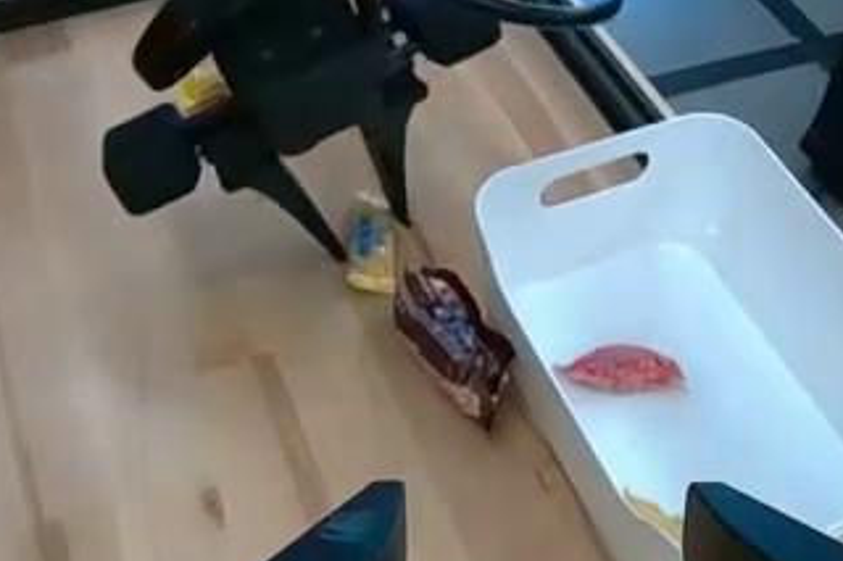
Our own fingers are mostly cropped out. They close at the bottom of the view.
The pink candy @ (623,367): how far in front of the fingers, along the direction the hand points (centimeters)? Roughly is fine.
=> About 27 centimeters.
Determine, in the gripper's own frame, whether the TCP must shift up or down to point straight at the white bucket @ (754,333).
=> It's down in the gripper's frame.
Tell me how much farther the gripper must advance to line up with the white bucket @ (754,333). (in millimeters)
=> About 308 millimeters along the axis.
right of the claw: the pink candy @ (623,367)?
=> Yes
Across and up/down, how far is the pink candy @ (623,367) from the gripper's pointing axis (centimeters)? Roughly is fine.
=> Move the gripper 5 centimeters right and 7 centimeters down.
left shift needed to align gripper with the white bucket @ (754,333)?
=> No
